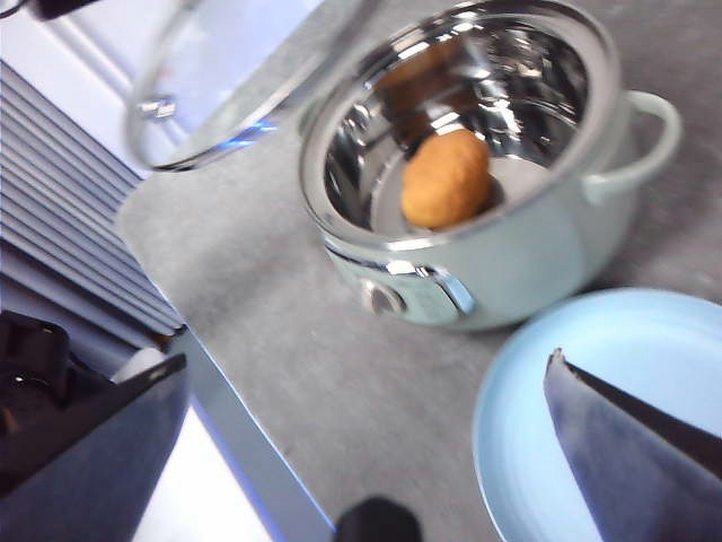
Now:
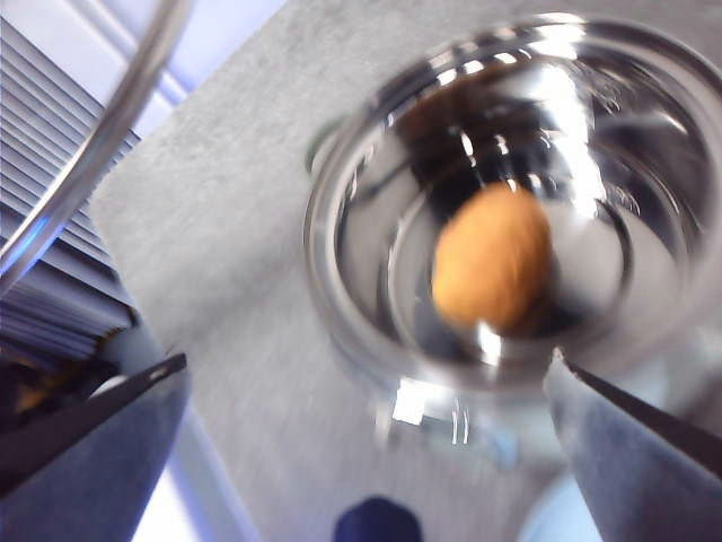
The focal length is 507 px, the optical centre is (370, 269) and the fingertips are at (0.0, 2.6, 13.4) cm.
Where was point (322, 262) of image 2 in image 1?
[314, 186]
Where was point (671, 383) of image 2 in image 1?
[577, 230]
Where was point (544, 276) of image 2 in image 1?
[486, 189]
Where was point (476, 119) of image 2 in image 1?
[431, 89]
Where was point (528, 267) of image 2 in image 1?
[471, 176]
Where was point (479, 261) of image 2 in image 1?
[434, 175]
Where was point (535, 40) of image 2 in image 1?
[458, 22]
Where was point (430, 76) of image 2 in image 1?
[393, 55]
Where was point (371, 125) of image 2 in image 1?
[353, 91]
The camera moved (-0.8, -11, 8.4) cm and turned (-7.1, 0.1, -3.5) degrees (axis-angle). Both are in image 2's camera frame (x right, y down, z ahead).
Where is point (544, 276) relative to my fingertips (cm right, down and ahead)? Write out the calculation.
Match in image 1: (486, 189)
Lens distortion: small
Corrected for the turn = (486, 189) rotated by (7.1, -0.1, 3.5) degrees = (495, 131)
Disparity in y = 131 − 276 = -145 px
Pixels from centre = 131 − 269 = -138 px
Depth = (focal length × move down − pixels from centre × move ahead) ÷ disparity = (507 × (-11) − (-138) × 8.4) ÷ (-145) = (-5577 − (-1159.2)) ÷ (-145) = -4417.8 ÷ (-145) = 30.5 cm
Right of the camera = (x − centre x) × depth ÷ focal length = (544 − 370) × 30.5 ÷ 507 = 10.5 cm
Down from the camera = (y − centre y) × depth ÷ focal length = (276 − 269) × 30.5 ÷ 507 = 0.4 cm
From the fingertips = (right, down, depth) − fingertips = (10.5, 0.4, 30.5) − (0.0, 2.6, 13.4) = (10.5, -2.2, 17.1) cm
Is that point where the fingertips would close? no
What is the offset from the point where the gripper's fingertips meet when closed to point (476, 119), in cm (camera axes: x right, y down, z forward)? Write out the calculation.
Match in image 1: (431, 89)
Lens distortion: small
Corrected for the turn = (431, 89) rotated by (7.1, -0.1, 3.5) degrees = (447, 19)
Disparity in y = 19 − 119 = -100 px
Pixels from centre = 19 − 269 = -250 px
Depth = (focal length × move down − pixels from centre × move ahead) ÷ disparity = (507 × (-11) − (-250) × 8.4) ÷ (-100) = (-5577 − (-2100)) ÷ (-100) = -3477 ÷ (-100) = 34.8 cm
Right of the camera = (x − centre x) × depth ÷ focal length = (476 − 370) × 34.8 ÷ 507 = 7.3 cm
Down from the camera = (y − centre y) × depth ÷ focal length = (119 − 269) × 34.8 ÷ 507 = -10.3 cm
From the fingertips = (right, down, depth) − fingertips = (7.3, -10.3, 34.8) − (0.0, 2.6, 13.4) = (7.3, -12.9, 21.4) cm
Is that point where the fingertips would close? no
